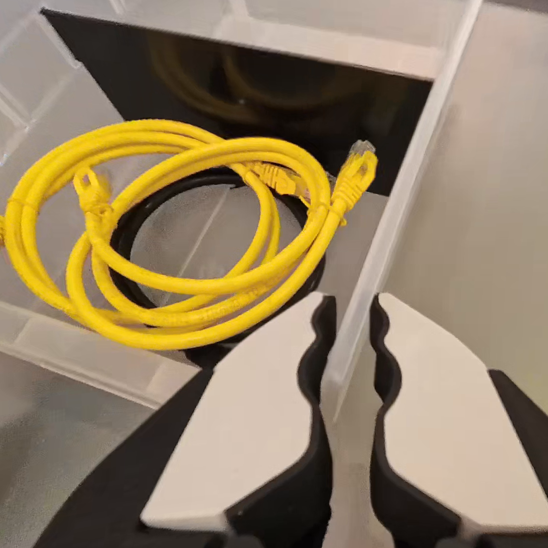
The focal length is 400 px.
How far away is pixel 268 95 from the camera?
216 mm

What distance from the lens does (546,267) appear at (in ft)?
0.67

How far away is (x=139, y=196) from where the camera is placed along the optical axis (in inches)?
9.03

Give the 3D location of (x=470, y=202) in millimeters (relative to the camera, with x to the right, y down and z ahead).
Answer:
(122, -44, 239)

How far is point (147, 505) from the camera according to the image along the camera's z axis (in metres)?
0.07

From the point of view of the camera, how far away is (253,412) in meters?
0.08

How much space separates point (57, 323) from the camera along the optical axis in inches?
7.61

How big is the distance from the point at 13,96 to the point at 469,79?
27.5cm

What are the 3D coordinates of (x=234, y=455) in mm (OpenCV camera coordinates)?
(-7, 33, 72)

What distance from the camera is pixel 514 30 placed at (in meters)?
0.31

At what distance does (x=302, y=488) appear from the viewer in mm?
64

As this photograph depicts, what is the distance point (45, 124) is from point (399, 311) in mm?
221

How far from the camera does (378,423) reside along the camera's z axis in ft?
0.24

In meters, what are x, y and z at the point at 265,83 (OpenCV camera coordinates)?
(0.000, -0.088, 0.210)

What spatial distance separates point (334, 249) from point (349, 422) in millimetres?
103
